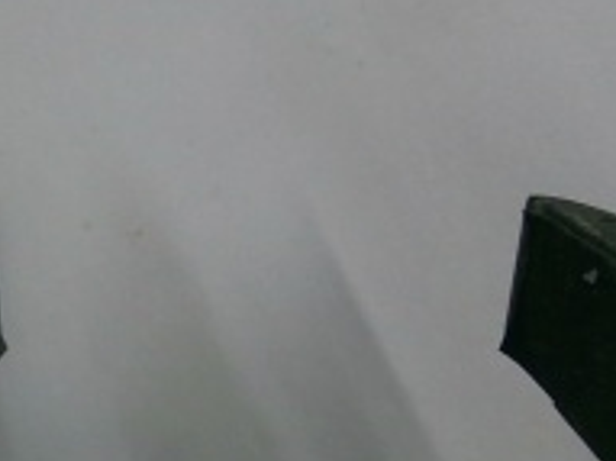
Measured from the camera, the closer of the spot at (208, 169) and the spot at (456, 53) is the spot at (208, 169).
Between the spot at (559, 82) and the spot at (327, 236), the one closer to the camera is the spot at (327, 236).
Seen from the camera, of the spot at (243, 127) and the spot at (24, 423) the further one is the spot at (243, 127).
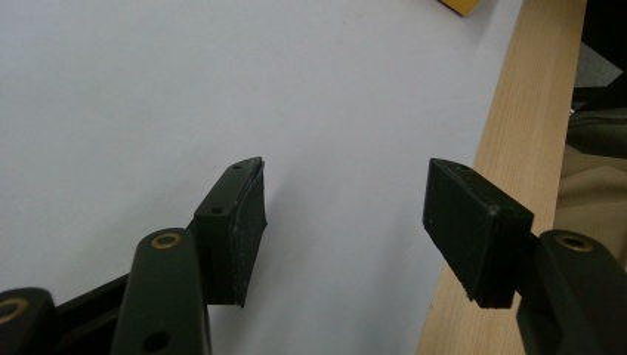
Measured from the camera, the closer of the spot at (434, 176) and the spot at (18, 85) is the spot at (434, 176).
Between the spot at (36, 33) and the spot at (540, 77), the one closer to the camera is the spot at (36, 33).
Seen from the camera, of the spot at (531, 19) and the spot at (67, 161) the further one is the spot at (531, 19).
